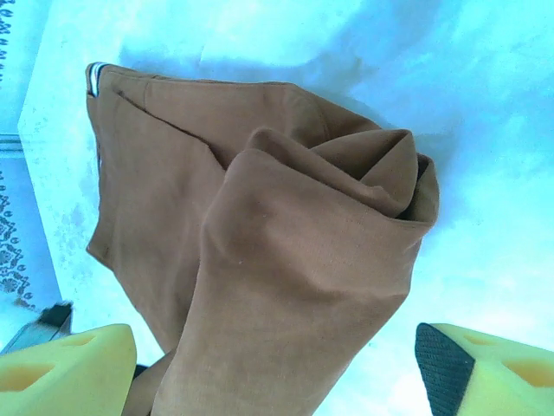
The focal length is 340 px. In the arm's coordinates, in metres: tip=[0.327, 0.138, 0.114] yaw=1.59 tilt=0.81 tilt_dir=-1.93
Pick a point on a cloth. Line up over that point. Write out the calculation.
Cloth: pixel (266, 217)
Where the gripper would land: (359, 294)
Offset right in the image ≈ -0.024 m
Offset up in the image ≈ 0.028 m
Image right, in the arm's axes = (cos(yaw), sin(yaw)) = (cos(1.59), sin(1.59)) = (-0.019, 1.000)
Image up, in the arm's axes = (-sin(yaw), cos(yaw)) = (-1.000, -0.019)
Move = offset right × image right + offset up × image up = -0.024 × (-0.019, 1.000) + 0.028 × (-1.000, -0.019) = (-0.028, -0.025) m
Target = tip + move = (0.327, 0.138) + (-0.028, -0.025) = (0.299, 0.113) m
Length of the move = √((-0.028)² + (-0.025)²) = 0.038 m
Lined up before moving (within 0.02 m)? 0.038 ≥ 0.02, so no
